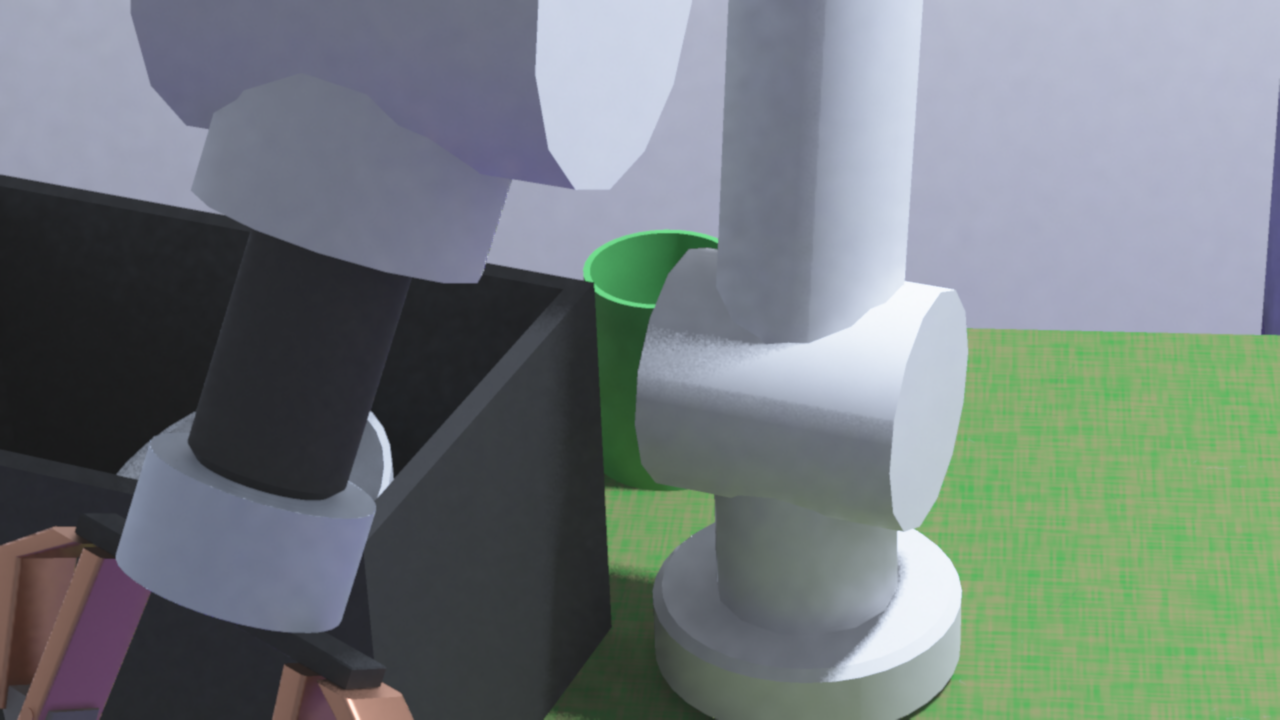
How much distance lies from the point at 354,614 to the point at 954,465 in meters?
0.41

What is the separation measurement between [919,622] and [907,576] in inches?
1.30

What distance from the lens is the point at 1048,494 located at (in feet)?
4.72

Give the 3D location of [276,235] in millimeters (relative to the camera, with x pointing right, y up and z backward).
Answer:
(-86, 30, -754)

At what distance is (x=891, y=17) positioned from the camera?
118.9 cm

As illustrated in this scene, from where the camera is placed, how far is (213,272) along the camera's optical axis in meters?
1.34

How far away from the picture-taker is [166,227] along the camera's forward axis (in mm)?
1340

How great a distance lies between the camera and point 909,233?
1.89 meters

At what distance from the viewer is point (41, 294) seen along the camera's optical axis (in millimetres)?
1388

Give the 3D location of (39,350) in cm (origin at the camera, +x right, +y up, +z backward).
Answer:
(-26.6, 0.4, -140.6)

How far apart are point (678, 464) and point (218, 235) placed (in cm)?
22.5

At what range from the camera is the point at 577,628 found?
1325mm

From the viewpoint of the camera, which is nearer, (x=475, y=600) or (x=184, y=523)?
(x=184, y=523)

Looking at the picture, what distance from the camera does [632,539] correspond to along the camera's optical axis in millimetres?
1419

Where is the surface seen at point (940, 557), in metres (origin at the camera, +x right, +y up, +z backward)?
(0.127, -0.083, -1.337)

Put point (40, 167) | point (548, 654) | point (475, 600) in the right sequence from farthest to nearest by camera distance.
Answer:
point (40, 167)
point (548, 654)
point (475, 600)

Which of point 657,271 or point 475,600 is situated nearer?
point 475,600

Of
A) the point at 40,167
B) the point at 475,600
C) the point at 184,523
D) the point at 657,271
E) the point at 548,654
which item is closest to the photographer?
the point at 184,523

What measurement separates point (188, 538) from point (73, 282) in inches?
24.50

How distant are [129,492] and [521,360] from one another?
0.16 metres

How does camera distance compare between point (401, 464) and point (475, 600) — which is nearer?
point (475, 600)

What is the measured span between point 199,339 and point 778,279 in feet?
0.93

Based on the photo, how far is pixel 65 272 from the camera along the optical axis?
4.515 ft
